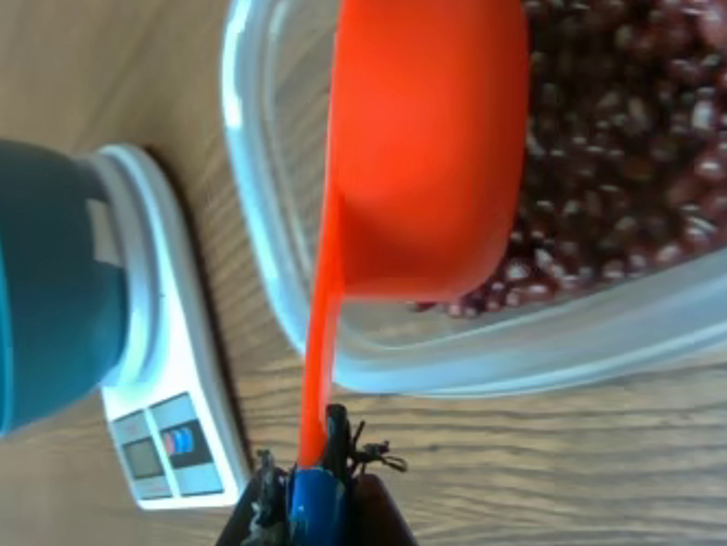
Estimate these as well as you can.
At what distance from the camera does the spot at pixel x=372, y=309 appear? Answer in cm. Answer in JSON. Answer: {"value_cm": 19.5}
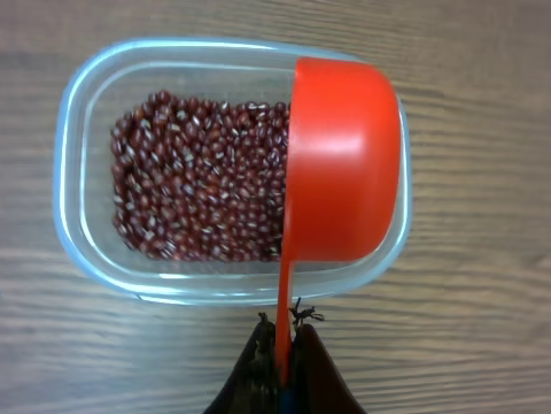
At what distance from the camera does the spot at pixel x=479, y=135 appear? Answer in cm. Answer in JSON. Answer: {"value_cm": 26.4}
